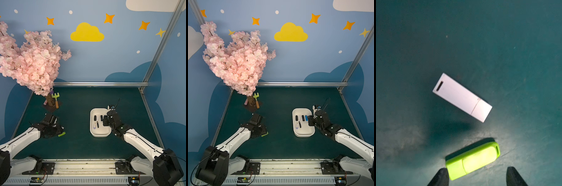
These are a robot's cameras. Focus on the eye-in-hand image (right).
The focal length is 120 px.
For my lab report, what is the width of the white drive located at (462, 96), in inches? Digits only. 0.7
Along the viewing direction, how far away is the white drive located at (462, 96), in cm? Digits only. 11.2
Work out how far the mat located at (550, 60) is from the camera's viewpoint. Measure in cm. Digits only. 13.8
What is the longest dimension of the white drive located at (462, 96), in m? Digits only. 0.057
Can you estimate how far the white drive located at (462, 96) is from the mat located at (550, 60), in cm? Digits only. 10.9
